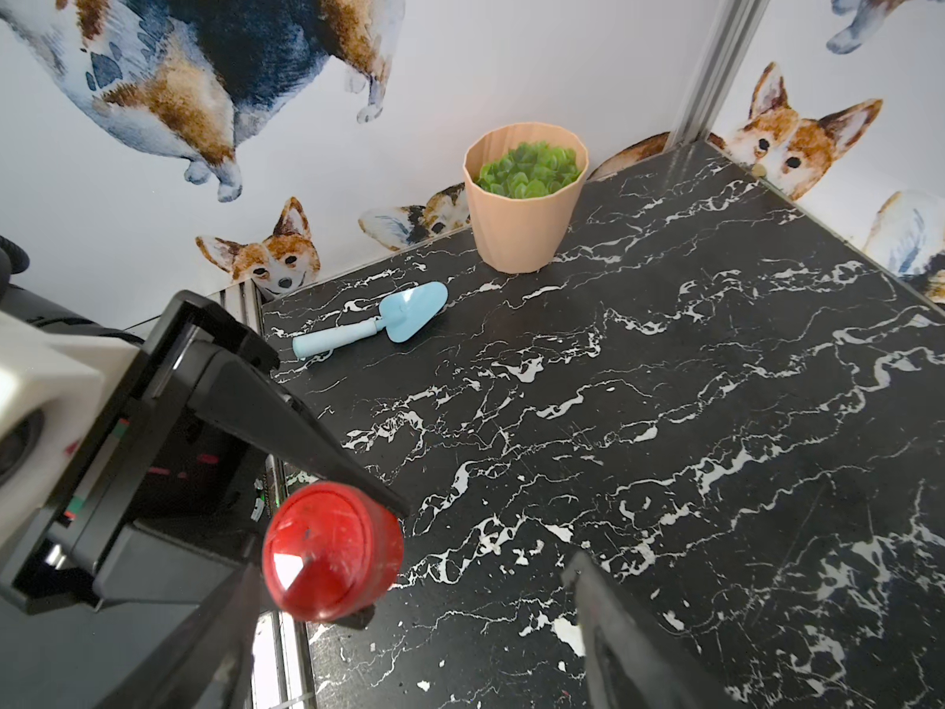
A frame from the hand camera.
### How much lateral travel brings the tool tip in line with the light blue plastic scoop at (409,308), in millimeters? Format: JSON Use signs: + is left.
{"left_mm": 16}

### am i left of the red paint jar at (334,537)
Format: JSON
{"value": false}

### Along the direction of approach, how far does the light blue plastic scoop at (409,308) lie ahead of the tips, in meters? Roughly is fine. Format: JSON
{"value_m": 0.41}

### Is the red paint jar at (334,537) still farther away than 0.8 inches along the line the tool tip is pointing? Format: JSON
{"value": false}

